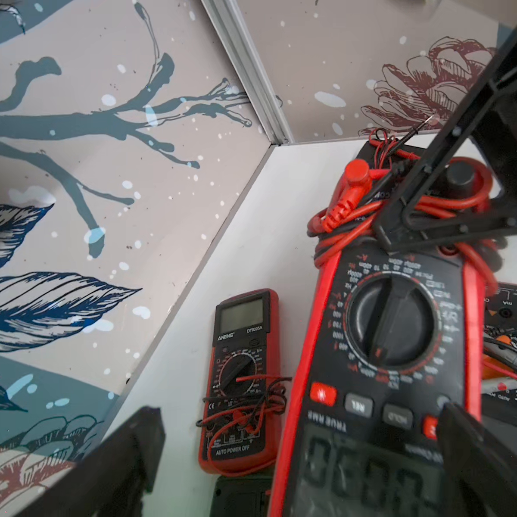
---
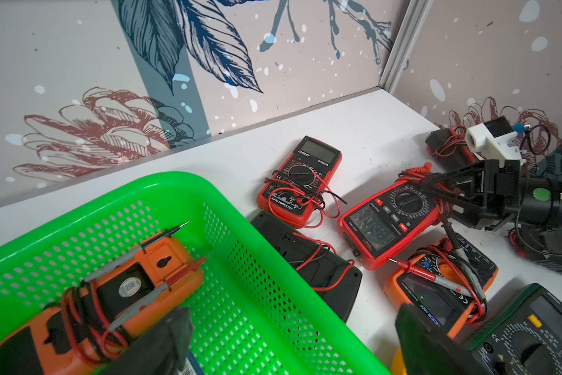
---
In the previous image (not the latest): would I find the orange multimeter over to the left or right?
right
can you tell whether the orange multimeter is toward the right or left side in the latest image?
right
